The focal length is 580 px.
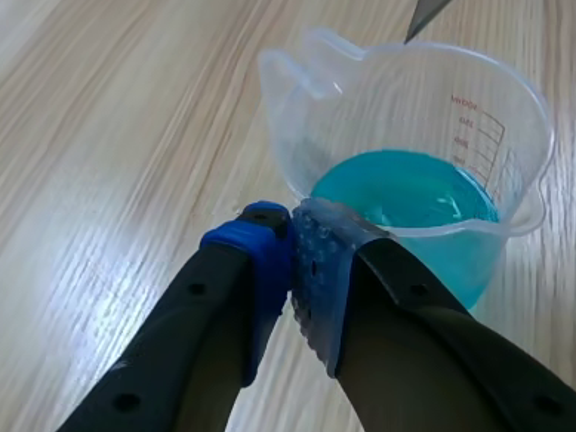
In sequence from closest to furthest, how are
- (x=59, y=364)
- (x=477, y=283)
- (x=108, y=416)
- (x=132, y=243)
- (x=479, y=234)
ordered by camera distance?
(x=108, y=416) < (x=479, y=234) < (x=477, y=283) < (x=59, y=364) < (x=132, y=243)

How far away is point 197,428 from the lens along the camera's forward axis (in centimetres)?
7.1

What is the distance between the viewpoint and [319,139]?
0.249 meters

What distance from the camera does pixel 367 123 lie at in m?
0.254

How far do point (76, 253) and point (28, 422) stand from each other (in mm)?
82

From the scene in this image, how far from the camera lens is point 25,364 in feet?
0.811

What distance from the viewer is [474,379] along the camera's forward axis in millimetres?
67

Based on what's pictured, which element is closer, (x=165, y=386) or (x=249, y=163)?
(x=165, y=386)

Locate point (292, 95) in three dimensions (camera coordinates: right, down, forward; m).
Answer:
(0.001, -0.048, 0.231)

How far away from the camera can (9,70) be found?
1.191ft

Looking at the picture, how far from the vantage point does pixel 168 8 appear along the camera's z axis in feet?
1.297

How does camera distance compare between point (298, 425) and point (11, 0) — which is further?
point (11, 0)

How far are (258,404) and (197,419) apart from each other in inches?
6.80

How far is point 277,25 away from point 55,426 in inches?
10.70

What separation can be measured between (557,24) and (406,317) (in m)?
0.353

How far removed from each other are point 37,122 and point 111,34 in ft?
0.281

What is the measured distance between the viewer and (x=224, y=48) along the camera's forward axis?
0.367 meters

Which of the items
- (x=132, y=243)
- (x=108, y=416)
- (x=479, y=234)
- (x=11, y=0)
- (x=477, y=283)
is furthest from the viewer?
(x=11, y=0)

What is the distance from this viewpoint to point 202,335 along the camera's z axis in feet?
0.242

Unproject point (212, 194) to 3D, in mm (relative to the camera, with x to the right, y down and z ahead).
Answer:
(-39, -11, 299)

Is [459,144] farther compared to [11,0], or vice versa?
[11,0]

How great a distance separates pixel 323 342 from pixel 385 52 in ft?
0.516

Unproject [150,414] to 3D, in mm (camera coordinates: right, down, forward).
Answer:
(-14, 21, 60)
